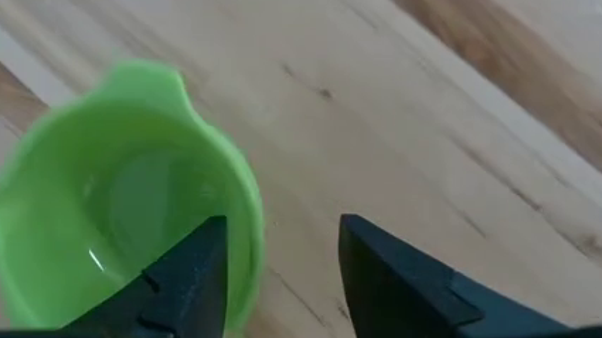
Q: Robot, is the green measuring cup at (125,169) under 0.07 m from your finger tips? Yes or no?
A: Yes.
